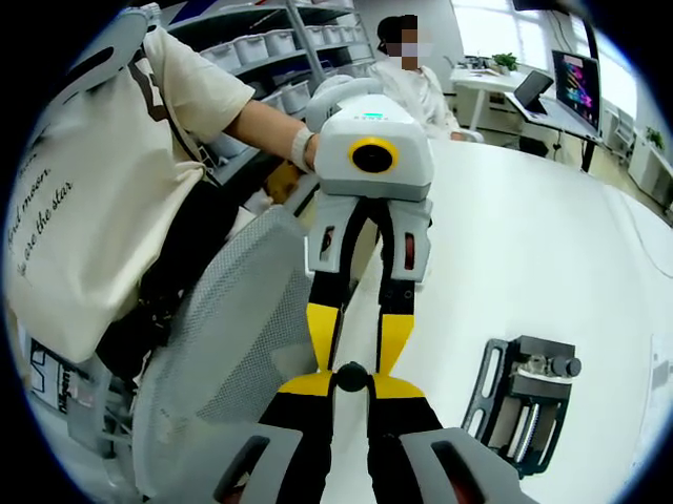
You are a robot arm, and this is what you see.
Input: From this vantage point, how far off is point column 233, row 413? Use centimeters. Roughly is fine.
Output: 24 cm.
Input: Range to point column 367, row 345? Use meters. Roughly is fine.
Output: 0.26 m.
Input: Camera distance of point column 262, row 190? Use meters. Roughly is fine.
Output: 1.44 m.
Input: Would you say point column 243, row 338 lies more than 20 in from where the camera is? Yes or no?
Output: No.
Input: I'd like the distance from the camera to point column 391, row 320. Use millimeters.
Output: 129 mm.
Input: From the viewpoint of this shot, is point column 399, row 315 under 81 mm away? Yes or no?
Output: No.
